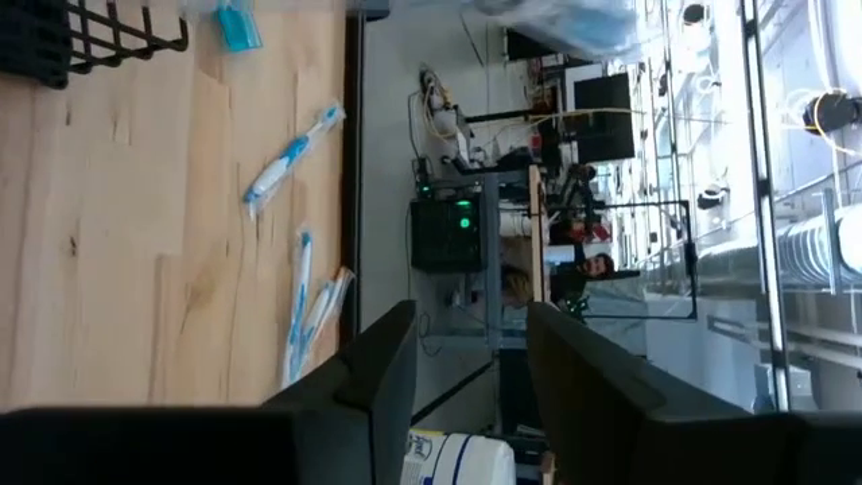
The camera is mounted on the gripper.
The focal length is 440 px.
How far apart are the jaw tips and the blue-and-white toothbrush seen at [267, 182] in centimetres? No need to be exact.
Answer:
35 centimeters.
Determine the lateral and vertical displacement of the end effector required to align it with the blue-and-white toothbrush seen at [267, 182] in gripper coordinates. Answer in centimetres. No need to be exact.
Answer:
Left: 16 centimeters and down: 3 centimeters.
